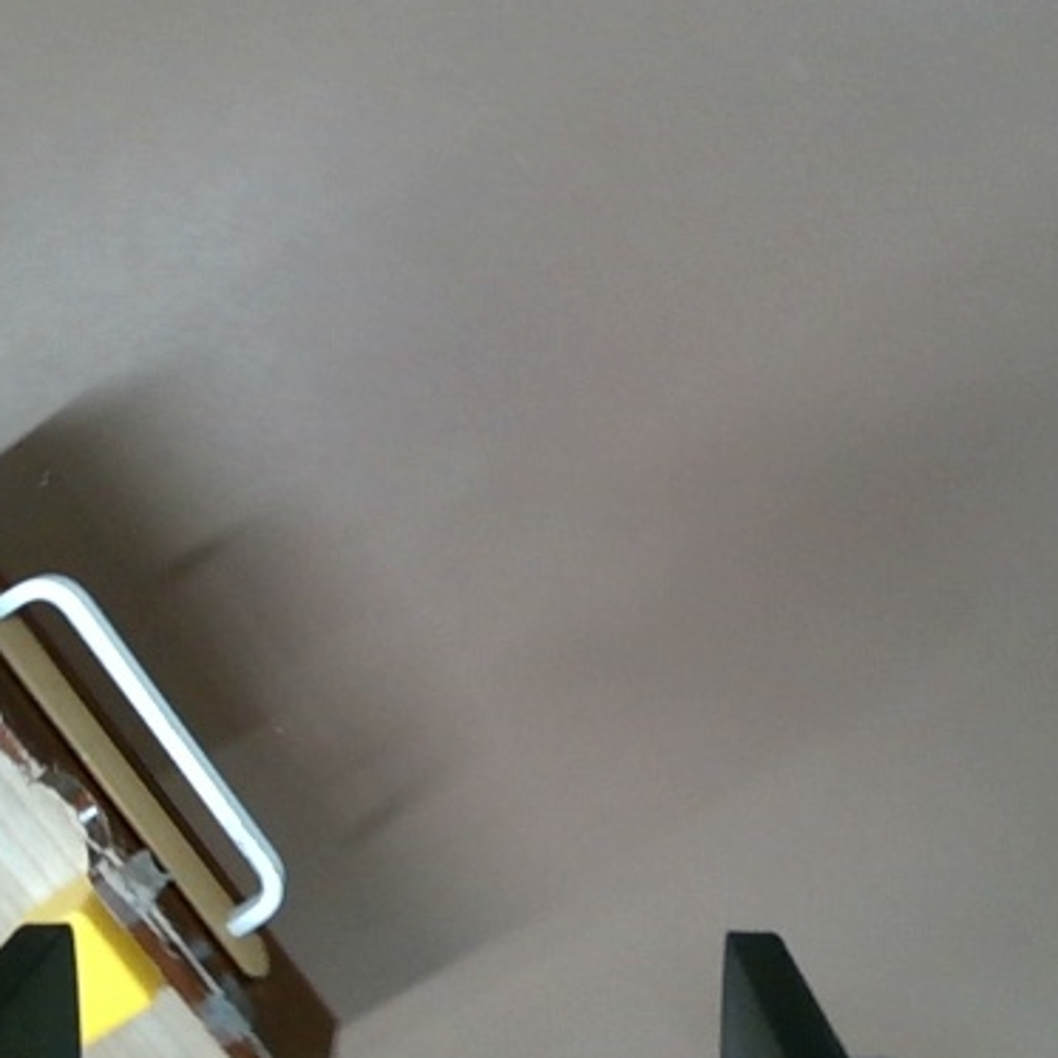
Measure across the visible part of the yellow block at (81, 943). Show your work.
Physical size ≈ 5.7 cm
Endpoints: (53, 898), (128, 1018)
Size in pixels = sqrt((128 - 53)^2 + (1018 - 898)^2) = 142 px
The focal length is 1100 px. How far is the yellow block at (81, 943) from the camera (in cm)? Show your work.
Depth = focal length * physical size / size in pixels = 1100 * 5.7 / 142 = 44.2 cm
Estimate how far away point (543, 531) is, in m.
0.546
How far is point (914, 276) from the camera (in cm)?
51.5
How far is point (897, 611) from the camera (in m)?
0.553
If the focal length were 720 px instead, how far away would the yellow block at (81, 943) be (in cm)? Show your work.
Depth = focal length * physical size / size in pixels = 720 * 5.7 / 142 = 28.9 cm
